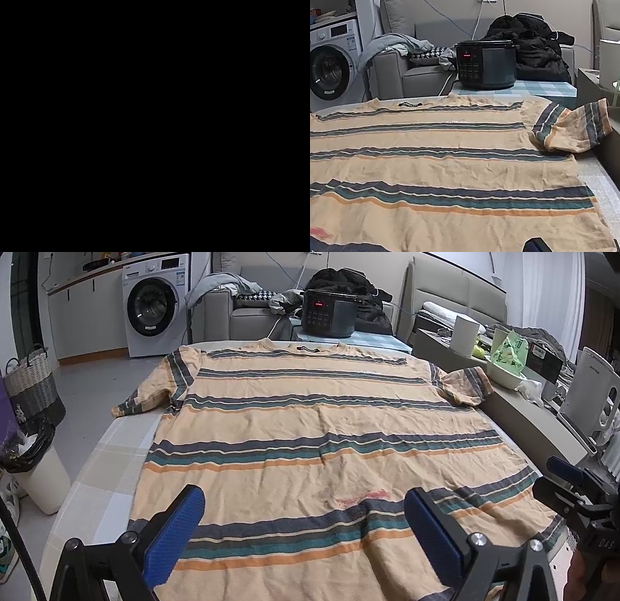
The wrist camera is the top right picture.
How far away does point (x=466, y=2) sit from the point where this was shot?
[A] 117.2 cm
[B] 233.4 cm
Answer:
B
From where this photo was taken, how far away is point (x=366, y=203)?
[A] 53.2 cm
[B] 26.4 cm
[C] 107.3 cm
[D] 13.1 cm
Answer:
B
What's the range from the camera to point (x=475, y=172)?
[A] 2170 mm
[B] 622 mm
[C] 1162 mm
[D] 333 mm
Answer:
D
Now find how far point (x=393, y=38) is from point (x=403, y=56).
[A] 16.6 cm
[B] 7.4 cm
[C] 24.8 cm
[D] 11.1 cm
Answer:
A
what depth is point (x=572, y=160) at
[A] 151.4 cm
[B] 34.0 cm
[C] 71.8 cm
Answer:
B
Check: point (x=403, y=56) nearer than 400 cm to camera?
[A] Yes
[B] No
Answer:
A
